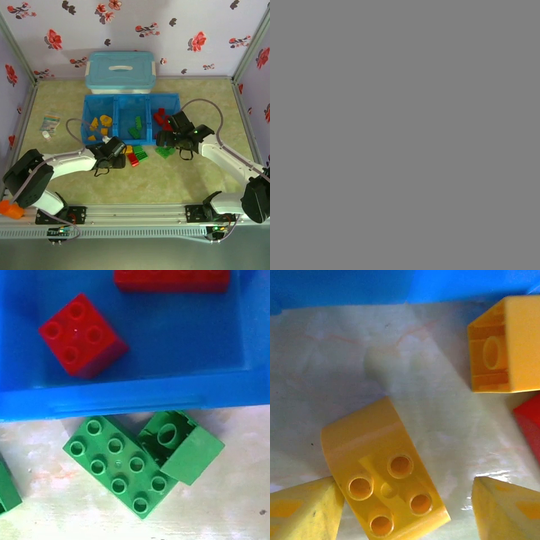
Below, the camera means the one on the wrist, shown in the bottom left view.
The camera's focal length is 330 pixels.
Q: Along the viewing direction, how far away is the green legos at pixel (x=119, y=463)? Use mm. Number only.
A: 190
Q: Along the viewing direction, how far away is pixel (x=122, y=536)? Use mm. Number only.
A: 213
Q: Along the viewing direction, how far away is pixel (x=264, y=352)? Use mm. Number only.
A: 150
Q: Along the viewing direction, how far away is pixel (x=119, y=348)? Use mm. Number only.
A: 187
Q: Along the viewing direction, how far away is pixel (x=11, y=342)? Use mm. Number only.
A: 179
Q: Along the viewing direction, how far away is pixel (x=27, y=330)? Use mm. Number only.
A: 197
